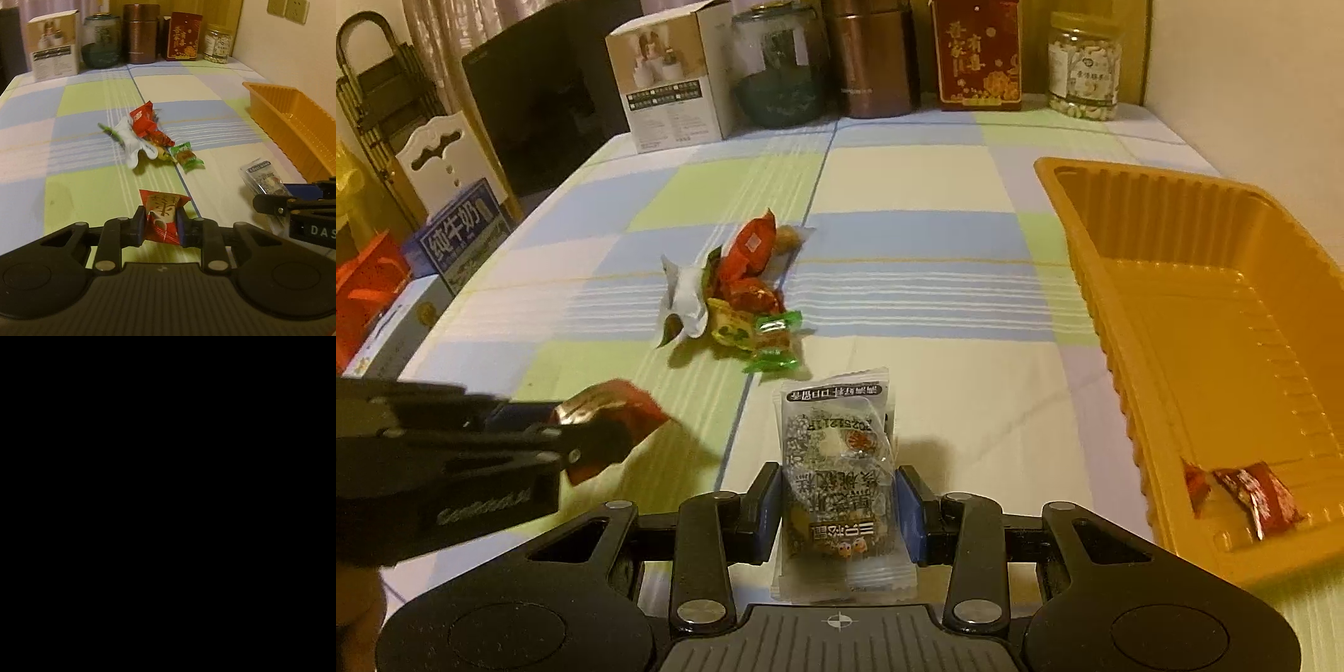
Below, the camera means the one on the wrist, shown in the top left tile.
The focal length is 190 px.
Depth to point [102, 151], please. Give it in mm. 266 mm
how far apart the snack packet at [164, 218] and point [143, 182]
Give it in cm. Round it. 11 cm
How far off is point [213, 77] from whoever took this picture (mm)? 503 mm
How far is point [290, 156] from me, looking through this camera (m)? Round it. 0.28 m
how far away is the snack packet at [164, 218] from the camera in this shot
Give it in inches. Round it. 5 in
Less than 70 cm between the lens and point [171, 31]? Yes
